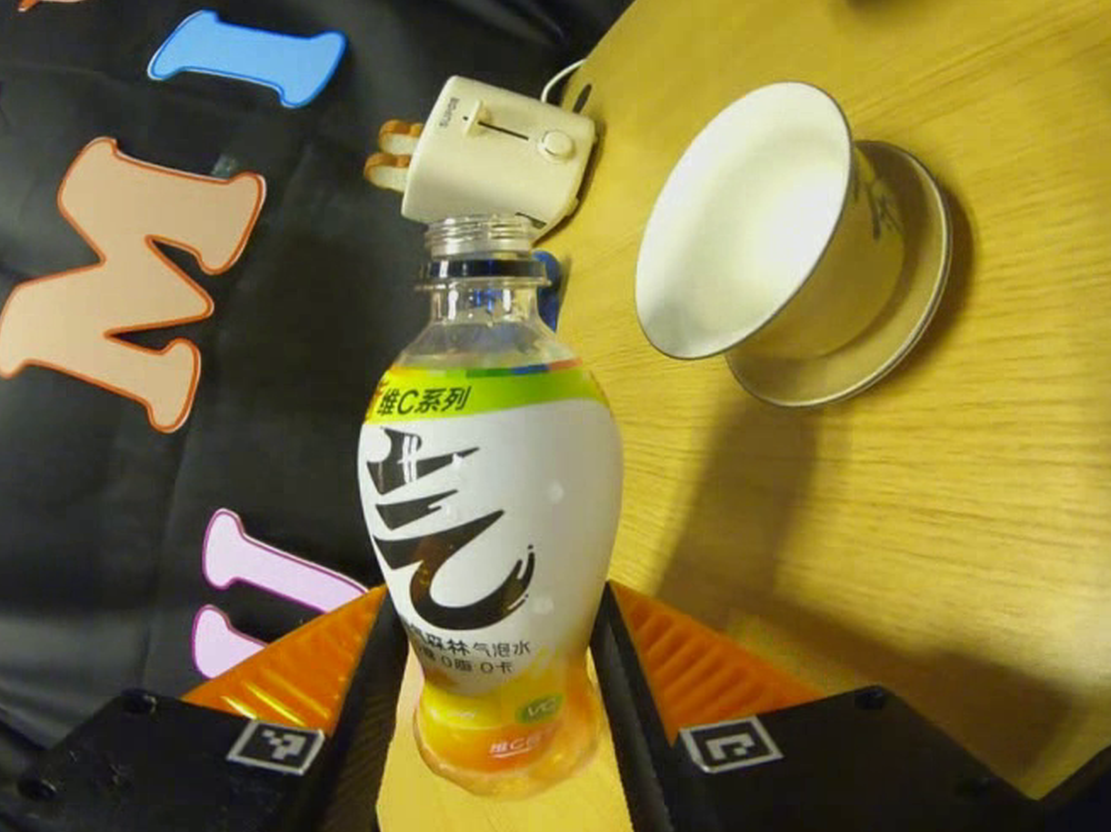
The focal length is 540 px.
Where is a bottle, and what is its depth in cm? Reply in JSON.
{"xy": [490, 444], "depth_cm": 9.4}
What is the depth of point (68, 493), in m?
0.49
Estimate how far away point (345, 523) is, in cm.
61.0
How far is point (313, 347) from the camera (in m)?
0.62
